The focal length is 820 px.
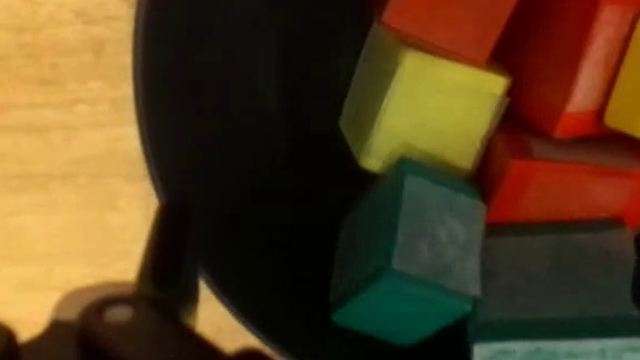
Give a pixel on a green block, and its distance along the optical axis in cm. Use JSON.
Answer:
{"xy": [406, 261], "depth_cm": 18.6}

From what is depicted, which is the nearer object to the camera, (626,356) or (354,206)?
(626,356)

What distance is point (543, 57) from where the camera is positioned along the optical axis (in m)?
0.198

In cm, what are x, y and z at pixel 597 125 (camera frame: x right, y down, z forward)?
(6.6, -1.3, 19.9)

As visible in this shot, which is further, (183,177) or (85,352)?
(183,177)

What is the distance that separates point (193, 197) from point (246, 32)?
46 mm

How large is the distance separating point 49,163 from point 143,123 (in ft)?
0.293

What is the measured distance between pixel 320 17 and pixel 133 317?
125 millimetres

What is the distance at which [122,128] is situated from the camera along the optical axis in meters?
0.238

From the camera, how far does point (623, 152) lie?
0.661 ft

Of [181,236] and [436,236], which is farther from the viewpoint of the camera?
[436,236]

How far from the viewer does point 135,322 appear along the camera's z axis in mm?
111

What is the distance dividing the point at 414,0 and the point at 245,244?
2.73 inches

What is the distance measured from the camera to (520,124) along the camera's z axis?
0.206 m

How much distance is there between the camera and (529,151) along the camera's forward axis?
0.644 feet

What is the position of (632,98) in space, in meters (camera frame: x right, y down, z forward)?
(0.071, -0.019, 0.191)

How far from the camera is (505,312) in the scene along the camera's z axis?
0.190 m

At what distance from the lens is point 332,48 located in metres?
0.222
